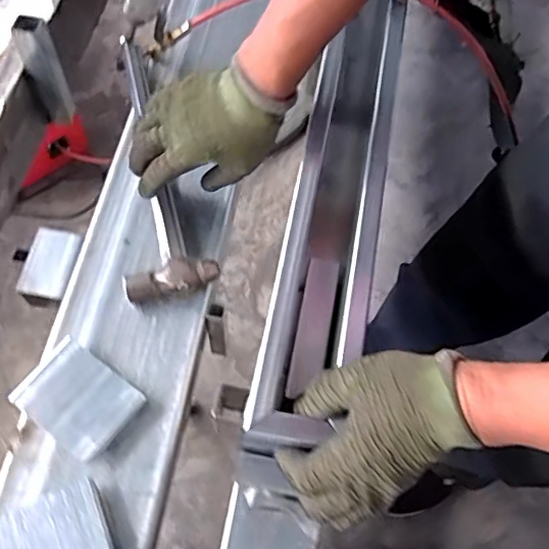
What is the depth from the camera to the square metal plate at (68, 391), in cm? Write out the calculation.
Opposite edges: (39, 365), (117, 434)
Real size across the view ≈ 9.8 cm
Size in the image = √((117 - 39)² + (434 - 365)²) = 104 px
Focal length ≈ 570 px
Distance = focal length × real size / size in the image = 570 × 9.8 / 104 = 53.7 cm
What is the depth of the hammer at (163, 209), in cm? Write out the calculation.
Opposite edges: (131, 43), (136, 303)
Real size across the view ≈ 29.3 cm
Size in the image = √((136 - 131)² + (303 - 43)²) = 260 px
Distance = focal length × real size / size in the image = 570 × 29.3 / 260 = 64.2 cm
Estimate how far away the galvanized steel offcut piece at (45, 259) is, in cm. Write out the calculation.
Opposite edges: (60, 229), (36, 297)
Real size across the view ≈ 7.8 cm
Size in the image = √((60 - 36)² + (297 - 229)²) = 72 px
Distance = focal length × real size / size in the image = 570 × 7.8 / 72 = 61.8 cm
